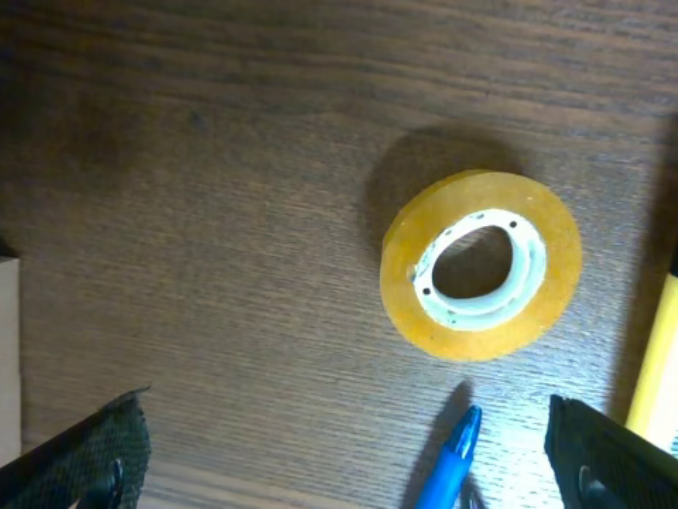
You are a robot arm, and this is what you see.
Need depth of pixel (167, 293) from the camera. Reply in plain English.
Answer:
Somewhere near 6.3 inches.
Is pixel (40, 402) in front of pixel (656, 110), as seen from the camera? (Y/N)
Answer:
N
depth check: pixel (468, 173) beyond pixel (288, 424)? (Y/N)
Answer:
N
Pixel (123, 482) vs pixel (286, 231): is the first one farther from the camera? (Y/N)
Answer:
N
Straight-line distance, pixel (288, 424) to pixel (167, 293)? Reply in plain English.
Answer:
Close to 2.5 inches.
